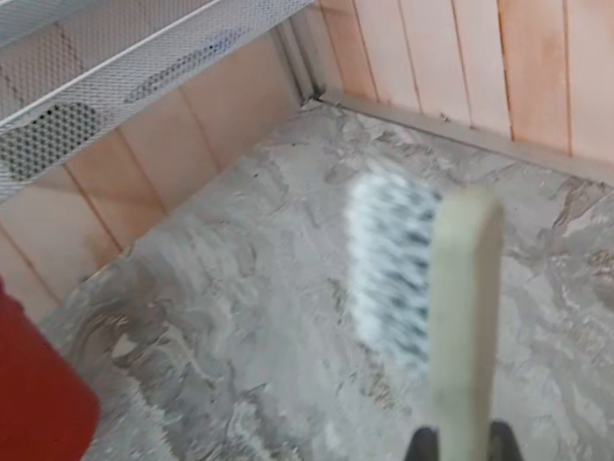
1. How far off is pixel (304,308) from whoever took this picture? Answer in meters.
0.493
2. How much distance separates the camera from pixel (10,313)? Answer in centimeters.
43.0
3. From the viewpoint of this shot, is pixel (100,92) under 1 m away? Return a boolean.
true
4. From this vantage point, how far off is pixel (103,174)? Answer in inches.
24.6
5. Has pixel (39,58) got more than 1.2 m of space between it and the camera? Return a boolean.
false
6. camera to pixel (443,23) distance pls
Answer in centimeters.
55.6
